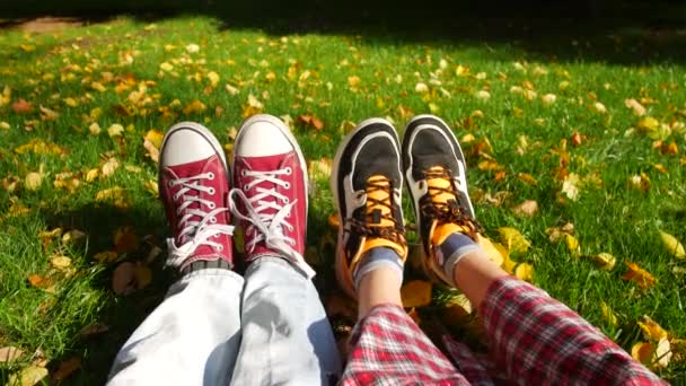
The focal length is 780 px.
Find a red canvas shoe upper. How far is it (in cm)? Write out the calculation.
Pixel: (271, 192)
Edges: (258, 115), (308, 277)
Size in pixels = sqrt((308 - 258)^2 + (277 - 115)^2) = 170 px
Real size ≈ 22.0 cm
Distance = focal length * real size / size in pixels = 780 * 22.0 / 170 = 100.9 cm
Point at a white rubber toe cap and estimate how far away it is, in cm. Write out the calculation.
Pixel: (262, 140)
Edges: (236, 141), (288, 139)
Size in pixels = sqrt((288 - 236)^2 + (141 - 139)^2) = 52 px
Real size ≈ 7.0 cm
Distance = focal length * real size / size in pixels = 780 * 7.0 / 52 = 105.0 cm
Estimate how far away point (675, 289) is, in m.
0.88
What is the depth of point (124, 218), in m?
1.02
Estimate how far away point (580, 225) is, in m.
0.99
